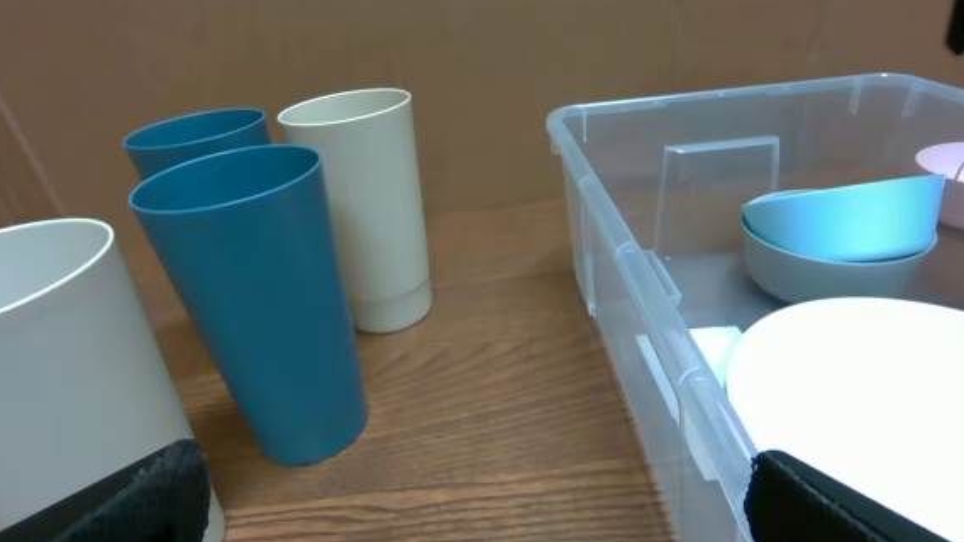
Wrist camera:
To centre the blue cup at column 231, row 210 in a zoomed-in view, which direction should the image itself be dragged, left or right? Right.
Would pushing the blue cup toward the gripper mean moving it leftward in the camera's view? No.
